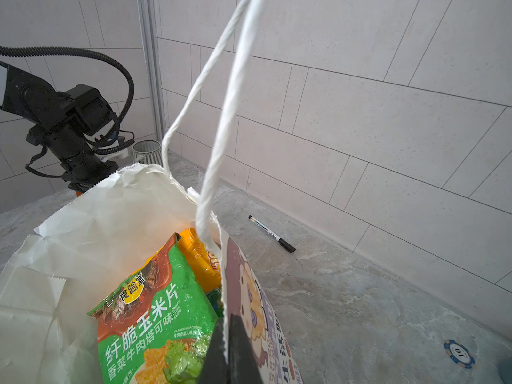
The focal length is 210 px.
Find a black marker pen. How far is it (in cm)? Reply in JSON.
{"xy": [268, 233], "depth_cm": 53.9}
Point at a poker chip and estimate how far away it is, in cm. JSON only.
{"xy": [460, 353], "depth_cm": 36.8}
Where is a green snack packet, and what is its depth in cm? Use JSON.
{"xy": [158, 299], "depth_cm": 18.9}
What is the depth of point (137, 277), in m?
0.225
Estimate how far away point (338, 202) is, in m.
0.517
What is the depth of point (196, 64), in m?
0.613
